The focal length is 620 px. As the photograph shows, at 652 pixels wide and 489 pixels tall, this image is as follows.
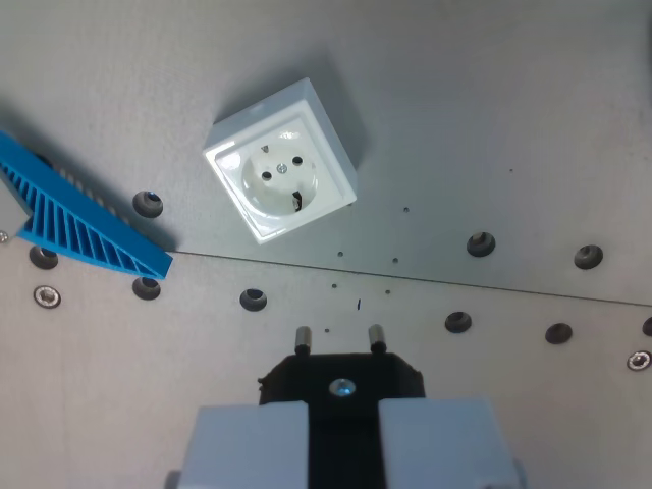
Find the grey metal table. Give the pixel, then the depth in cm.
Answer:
(509, 112), 36.1 cm

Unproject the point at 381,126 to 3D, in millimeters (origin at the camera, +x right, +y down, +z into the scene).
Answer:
(31, -70, 362)

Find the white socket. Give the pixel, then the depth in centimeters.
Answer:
[281, 163], 33.5 centimeters

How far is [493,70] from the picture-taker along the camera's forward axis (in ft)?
1.147

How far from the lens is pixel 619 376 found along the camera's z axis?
0.459 meters

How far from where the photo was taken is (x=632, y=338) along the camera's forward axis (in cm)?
44.4

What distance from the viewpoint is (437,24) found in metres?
0.337

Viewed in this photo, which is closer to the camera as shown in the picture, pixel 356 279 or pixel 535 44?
pixel 535 44

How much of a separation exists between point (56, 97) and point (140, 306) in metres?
0.135

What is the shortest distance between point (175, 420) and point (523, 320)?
9.73 inches

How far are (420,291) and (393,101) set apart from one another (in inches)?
4.91

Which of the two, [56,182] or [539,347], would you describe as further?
[539,347]

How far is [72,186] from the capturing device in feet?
1.190

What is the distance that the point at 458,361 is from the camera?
44.5 cm

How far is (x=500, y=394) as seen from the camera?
0.462 m

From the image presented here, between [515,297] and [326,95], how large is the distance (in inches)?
7.10

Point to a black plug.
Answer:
(341,379)

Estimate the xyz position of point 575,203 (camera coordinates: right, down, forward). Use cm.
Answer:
(14.7, -3.0, 39.1)

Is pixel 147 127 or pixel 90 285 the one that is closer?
pixel 147 127

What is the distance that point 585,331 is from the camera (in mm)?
439
